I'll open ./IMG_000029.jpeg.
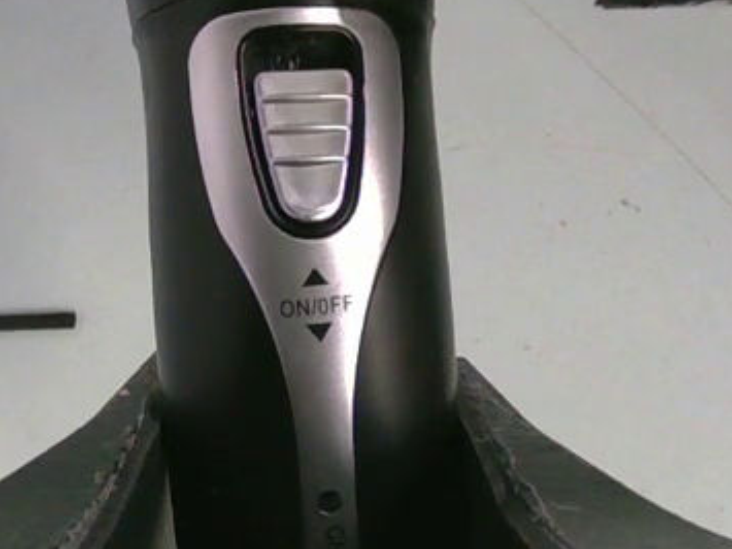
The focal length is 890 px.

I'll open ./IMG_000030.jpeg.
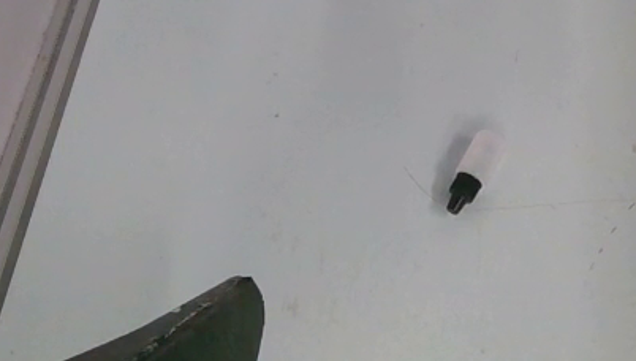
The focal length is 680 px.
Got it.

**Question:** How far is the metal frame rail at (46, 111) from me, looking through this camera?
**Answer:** 53.2 centimeters

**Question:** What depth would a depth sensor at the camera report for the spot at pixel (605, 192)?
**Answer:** 38.4 centimeters

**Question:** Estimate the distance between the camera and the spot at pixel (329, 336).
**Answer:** 38.5 centimeters

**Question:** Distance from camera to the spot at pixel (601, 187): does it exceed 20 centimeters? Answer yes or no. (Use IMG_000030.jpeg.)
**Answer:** yes

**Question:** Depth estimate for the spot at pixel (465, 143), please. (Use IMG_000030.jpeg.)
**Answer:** 41.8 centimeters

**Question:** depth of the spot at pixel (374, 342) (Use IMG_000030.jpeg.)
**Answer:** 37.7 centimeters

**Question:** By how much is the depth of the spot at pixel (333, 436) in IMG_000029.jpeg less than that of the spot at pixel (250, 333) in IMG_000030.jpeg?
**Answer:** 4.0 centimeters

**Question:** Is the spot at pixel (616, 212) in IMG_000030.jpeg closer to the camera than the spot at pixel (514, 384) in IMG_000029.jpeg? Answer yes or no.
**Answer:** no

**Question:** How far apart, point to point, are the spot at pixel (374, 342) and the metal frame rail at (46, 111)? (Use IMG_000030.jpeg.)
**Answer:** 30.1 centimeters

